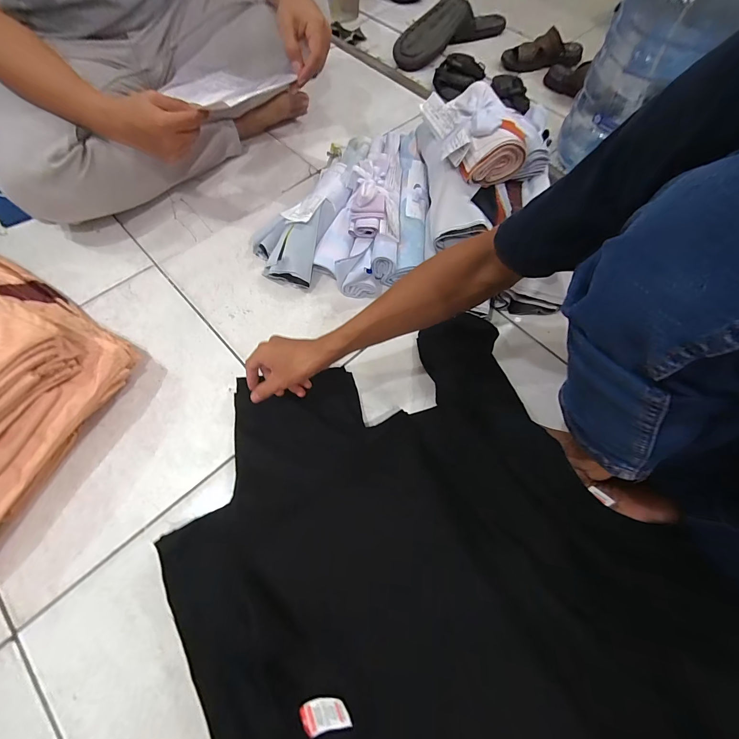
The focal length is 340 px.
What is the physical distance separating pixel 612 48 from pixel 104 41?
104.9cm

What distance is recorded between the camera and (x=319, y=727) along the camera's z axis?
0.36 m

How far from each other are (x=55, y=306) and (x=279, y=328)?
354 mm

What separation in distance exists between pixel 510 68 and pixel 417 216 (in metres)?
0.94

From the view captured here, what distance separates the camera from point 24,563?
439 millimetres

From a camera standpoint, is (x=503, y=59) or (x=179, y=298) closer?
(x=179, y=298)

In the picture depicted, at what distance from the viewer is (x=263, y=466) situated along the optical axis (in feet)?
1.58

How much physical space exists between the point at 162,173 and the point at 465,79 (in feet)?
3.28

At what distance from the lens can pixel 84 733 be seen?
0.37 m

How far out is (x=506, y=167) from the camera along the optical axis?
555mm

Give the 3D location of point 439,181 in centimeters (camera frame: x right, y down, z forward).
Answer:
(12.1, -32.4, 58.8)

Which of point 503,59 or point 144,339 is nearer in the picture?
point 144,339

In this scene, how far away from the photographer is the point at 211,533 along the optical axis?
434mm

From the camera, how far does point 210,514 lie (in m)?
0.46

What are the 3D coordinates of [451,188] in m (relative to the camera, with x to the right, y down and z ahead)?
(0.136, -0.301, 0.568)

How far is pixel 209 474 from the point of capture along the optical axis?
0.49 m

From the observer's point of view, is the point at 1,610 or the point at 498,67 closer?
the point at 1,610

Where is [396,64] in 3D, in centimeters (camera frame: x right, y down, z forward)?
(9.2, -102.5, 114.9)

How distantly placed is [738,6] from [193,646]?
126.7 cm

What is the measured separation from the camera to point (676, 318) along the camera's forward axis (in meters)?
0.17

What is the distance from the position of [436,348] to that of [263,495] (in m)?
0.34

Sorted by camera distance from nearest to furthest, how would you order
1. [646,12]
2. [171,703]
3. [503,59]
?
1. [171,703]
2. [646,12]
3. [503,59]

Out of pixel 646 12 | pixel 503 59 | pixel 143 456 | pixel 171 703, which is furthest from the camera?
pixel 503 59
